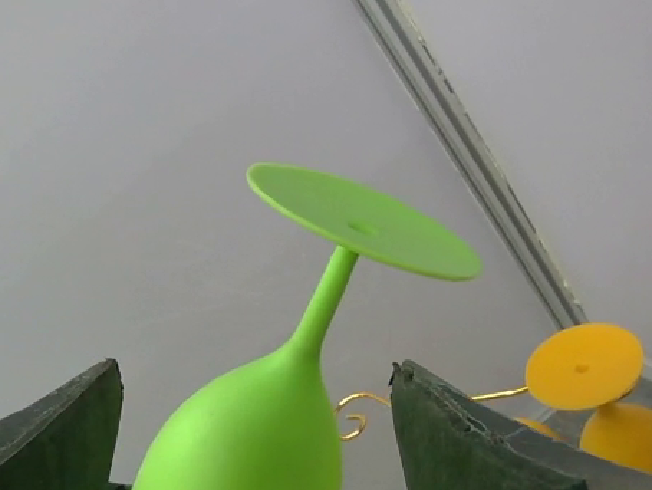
end effector to the stem seen at (x=339, y=273) axial	3cm
L/R of the stem seen at (x=339, y=273) w.r.t. gripper	right
